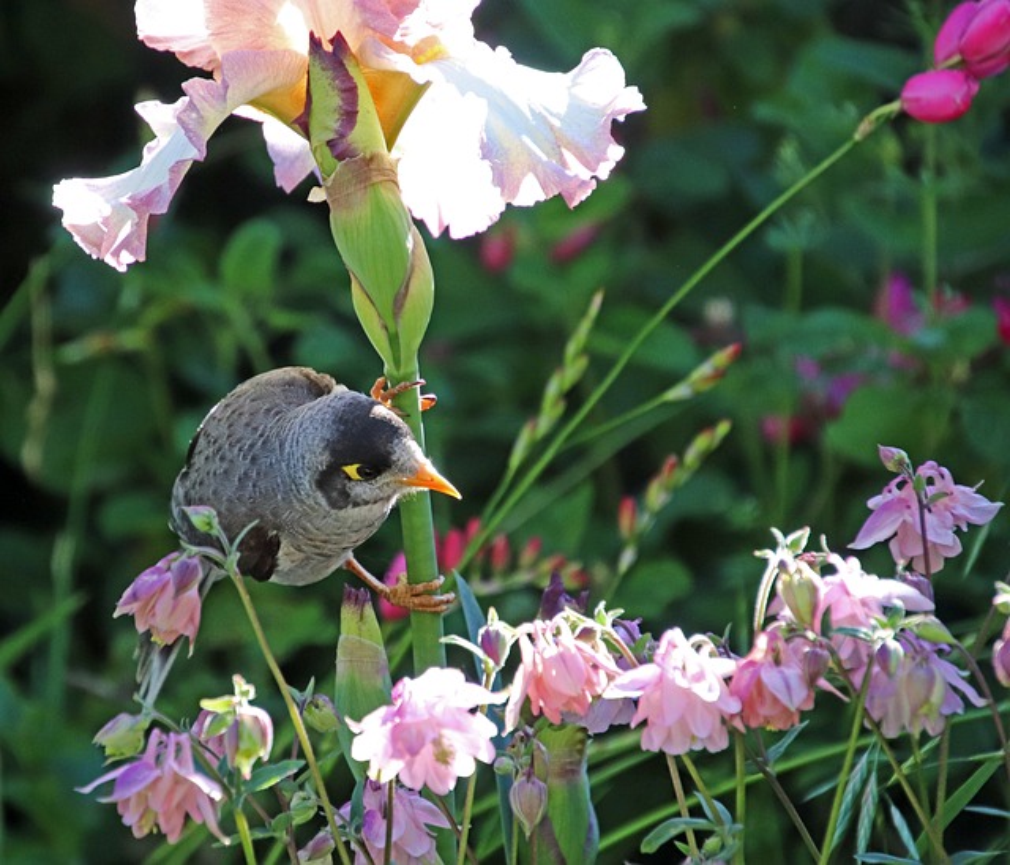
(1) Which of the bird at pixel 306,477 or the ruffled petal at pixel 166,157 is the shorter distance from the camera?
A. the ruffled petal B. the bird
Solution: A. the ruffled petal
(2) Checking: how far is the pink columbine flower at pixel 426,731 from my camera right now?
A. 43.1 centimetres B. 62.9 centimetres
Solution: B. 62.9 centimetres
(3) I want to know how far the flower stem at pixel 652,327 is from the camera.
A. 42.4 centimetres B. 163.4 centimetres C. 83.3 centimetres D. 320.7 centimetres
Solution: C. 83.3 centimetres
